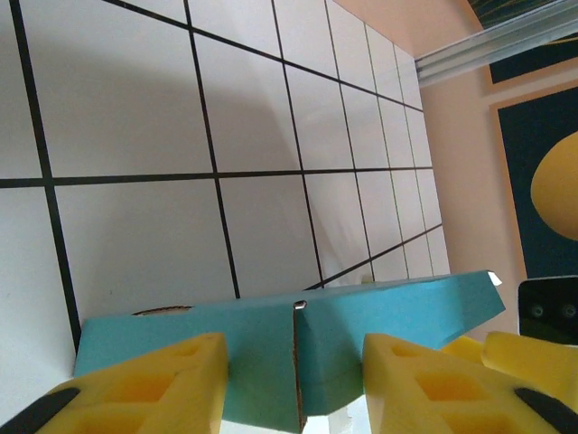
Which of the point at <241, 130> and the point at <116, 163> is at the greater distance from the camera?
the point at <241, 130>
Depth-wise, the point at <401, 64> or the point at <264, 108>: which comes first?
the point at <264, 108>
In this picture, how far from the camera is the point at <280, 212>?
28.7cm
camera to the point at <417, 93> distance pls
61.5cm
